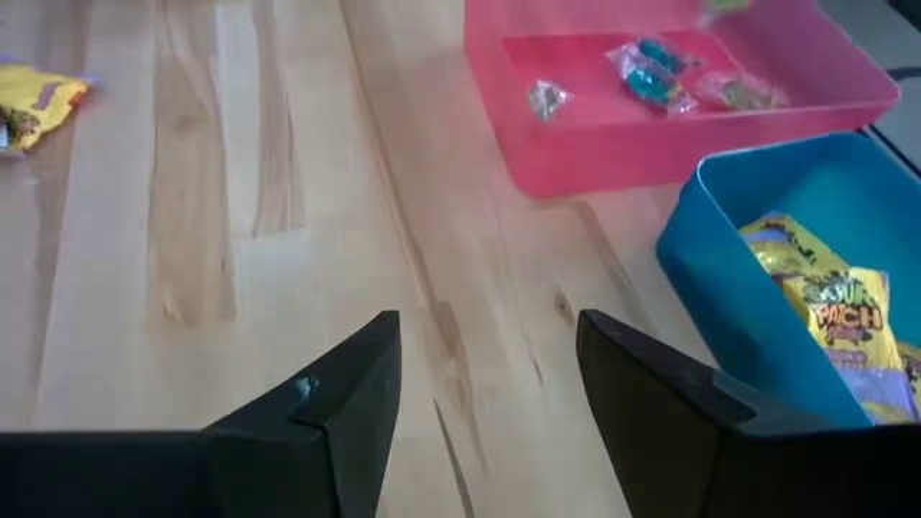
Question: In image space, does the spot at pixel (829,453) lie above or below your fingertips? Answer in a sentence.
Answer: In the shot, the spot at pixel (829,453) is below the fingertips.

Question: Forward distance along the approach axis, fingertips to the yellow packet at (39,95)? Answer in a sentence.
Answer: The forward offset of the yellow packet at (39,95) from the gripper's fingertips along the gripper's pointing direction is 8.4 inches.

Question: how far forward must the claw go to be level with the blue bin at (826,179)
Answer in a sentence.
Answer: Counting only the direction the gripper points, the blue bin is ahead of the jaw tips by 7.5 inches.

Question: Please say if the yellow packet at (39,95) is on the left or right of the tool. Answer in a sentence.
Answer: With respect to the fingers, the yellow packet at (39,95) is located on the left.

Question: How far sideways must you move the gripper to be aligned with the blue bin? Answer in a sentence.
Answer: I need to move sideways to line up with the blue bin, and the move is 8.6 inches right.

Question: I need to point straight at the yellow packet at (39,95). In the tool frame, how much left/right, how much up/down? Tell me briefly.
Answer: Go 10.8 inches left and 1.9 inches up.

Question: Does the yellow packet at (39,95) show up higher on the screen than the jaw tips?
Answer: Yes.

